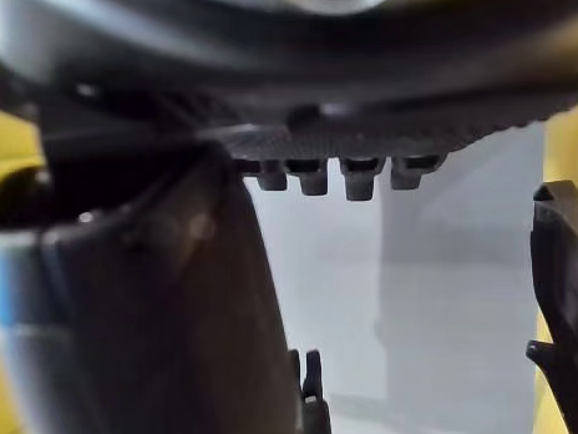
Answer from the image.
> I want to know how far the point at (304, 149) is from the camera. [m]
It's 0.07 metres away.
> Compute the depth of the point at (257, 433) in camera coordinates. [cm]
About 6 centimetres.
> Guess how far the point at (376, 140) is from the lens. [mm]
I'd say 60 millimetres.
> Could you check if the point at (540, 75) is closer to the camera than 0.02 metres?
No.
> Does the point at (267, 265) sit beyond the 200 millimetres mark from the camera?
No.
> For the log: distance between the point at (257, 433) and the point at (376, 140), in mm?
Best guess: 50 millimetres.
